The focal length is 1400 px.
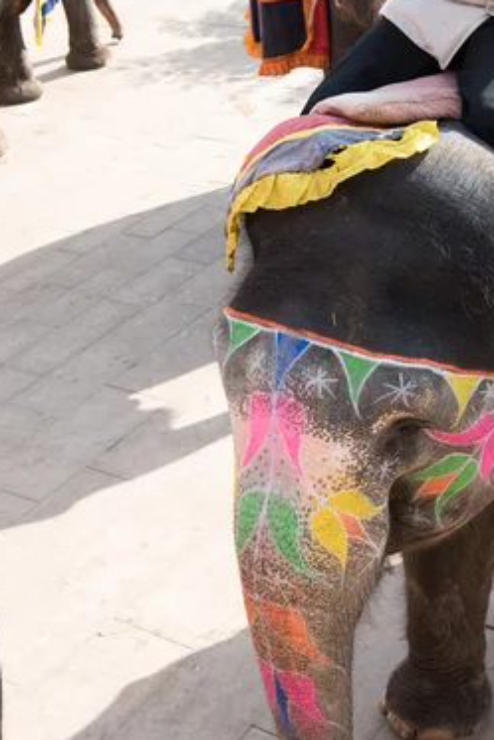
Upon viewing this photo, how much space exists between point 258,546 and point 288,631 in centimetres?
15

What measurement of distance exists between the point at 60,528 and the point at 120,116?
3913 mm

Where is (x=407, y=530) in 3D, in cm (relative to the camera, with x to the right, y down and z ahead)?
(27, 27, 235)

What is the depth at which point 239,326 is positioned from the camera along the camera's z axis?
7.27ft

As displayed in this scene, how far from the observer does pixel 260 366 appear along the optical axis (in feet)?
7.08

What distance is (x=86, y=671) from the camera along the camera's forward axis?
144 inches

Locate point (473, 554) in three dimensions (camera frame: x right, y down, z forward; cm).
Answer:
(51, 41, 312)

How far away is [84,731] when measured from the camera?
11.3 ft

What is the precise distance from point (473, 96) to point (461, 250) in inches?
15.7

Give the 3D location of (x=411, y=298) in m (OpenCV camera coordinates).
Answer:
(0.26, -0.11, 2.18)

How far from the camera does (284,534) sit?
2120 millimetres

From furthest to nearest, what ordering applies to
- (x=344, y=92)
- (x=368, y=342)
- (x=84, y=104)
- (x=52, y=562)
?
(x=84, y=104)
(x=52, y=562)
(x=344, y=92)
(x=368, y=342)

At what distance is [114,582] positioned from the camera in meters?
4.00

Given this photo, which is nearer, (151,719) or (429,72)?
(429,72)

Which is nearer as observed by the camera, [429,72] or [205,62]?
[429,72]

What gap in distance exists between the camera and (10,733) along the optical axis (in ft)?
11.3

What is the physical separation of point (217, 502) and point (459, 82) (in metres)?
2.04

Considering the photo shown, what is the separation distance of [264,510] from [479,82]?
0.90m

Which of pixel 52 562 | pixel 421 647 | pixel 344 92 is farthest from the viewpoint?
pixel 52 562

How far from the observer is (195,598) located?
388cm

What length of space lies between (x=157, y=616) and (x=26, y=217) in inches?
126

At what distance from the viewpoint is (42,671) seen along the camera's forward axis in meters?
3.68
